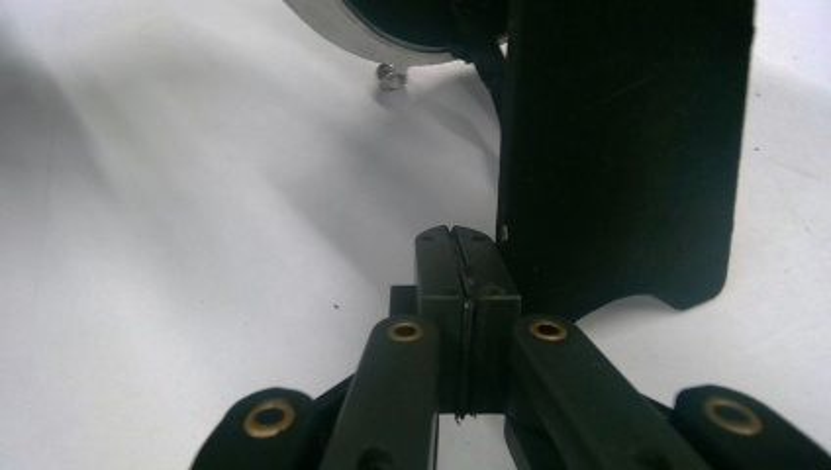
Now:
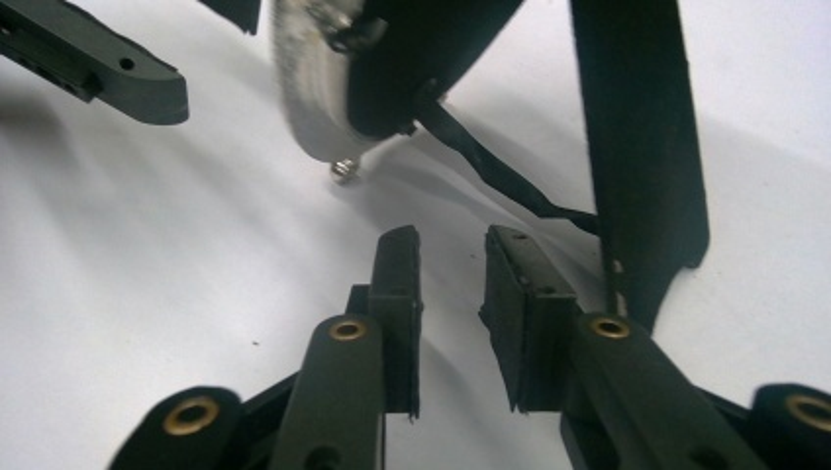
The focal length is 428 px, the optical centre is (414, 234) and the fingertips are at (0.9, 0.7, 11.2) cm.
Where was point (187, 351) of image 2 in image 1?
[265, 314]
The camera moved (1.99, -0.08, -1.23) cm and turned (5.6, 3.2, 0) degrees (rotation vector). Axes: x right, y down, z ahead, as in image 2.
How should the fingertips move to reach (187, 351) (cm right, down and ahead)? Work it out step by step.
In image 1: (265, 314)
Lens distortion: small
With the camera's turn undone = (265, 314) rotated by (-5.6, -3.2, 0) degrees = (234, 361)
Shift in x = 234 - 187 = 47 px
Pixels from centre = 234 - 414 = -180 px
Depth = (focal length · move right - pixels from centre · move ahead) / shift = (428 · 1.99 - (-180) · (-1.23)) / 47 = (851.72 - 221.4) / 47 = 630.32 / 47 = 13.4 cm
Right of the camera = (x - centre x) · depth / focal length = (187 - 414) · 13.4 / 428 = -7.1 cm
Down from the camera = (y - centre y) · depth / focal length = (351 - 234) · 13.4 / 428 = 3.7 cm
From the fingertips = (right, down, depth) - fingertips = (-7.1, 3.7, 13.4) - (0.9, 0.7, 11.2) = (-8.0, 3.0, 2.2) cm
Would the fingertips close on that exact spot? no
